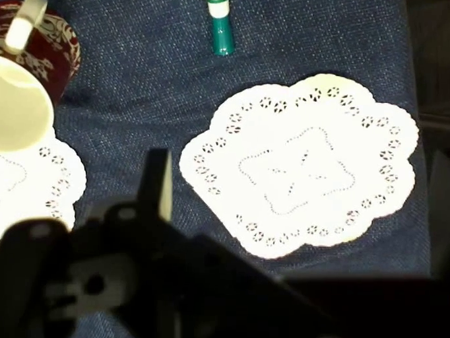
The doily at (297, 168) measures 23.8 cm across.
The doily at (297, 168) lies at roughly 51.5 cm from the camera.
